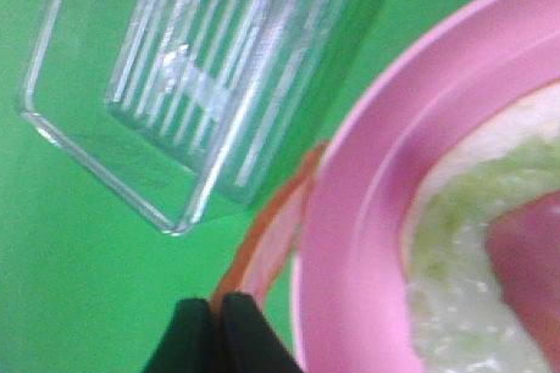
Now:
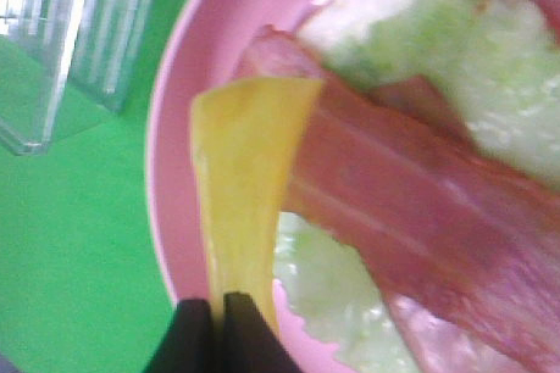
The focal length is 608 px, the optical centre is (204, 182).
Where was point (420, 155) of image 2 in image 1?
out of view
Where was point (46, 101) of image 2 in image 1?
[199, 181]
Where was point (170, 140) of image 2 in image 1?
[320, 229]
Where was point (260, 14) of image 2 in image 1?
[428, 114]
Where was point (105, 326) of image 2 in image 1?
out of view
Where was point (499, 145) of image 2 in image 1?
out of view
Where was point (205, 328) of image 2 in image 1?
on the gripper
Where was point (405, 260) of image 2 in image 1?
out of view
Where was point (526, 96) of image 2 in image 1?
out of view
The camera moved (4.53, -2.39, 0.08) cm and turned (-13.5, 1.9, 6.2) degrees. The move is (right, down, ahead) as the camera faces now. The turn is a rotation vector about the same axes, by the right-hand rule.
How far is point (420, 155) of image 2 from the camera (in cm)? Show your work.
In image 1: out of view, so can't triangulate
Estimated depth ≈ 15.6 cm
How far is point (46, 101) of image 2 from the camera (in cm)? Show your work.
In image 1: (199, 181)
Lens distortion: small
Corrected for the turn = (199, 181) rotated by (13.5, -1.9, -6.2) degrees = (170, 37)
Disparity in x = 170 - 46 = 124 px
Pixels from centre = 170 - 204 = -34 px
Depth = (focal length × move right - pixels from centre × move ahead) / disparity = (608 × 4.53 - (-34) × 0.08) / 124 = (2754.24 - (-2.72)) / 124 = 2756.96 / 124 = 22.2 cm
